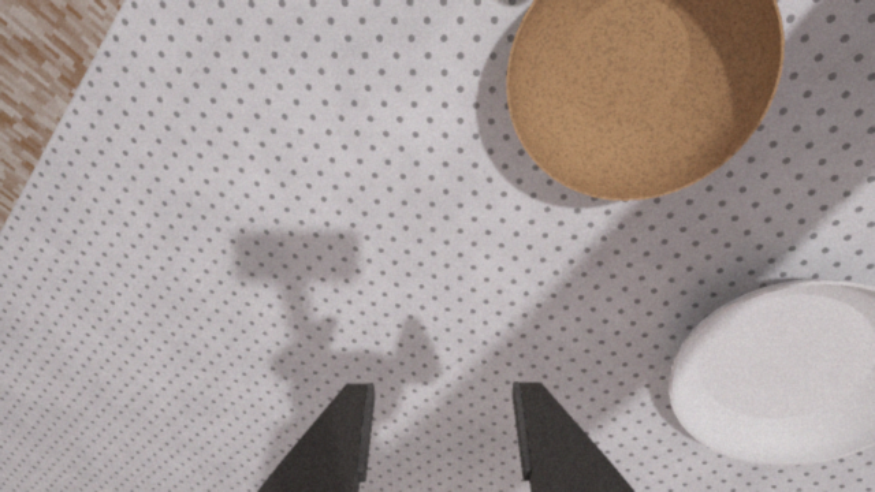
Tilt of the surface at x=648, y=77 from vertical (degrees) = 90
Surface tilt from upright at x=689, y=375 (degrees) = 56
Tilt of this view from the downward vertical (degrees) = 30
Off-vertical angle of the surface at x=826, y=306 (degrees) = 90
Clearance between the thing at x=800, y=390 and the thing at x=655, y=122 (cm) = 8.3
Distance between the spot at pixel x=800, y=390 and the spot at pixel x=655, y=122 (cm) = 19.4
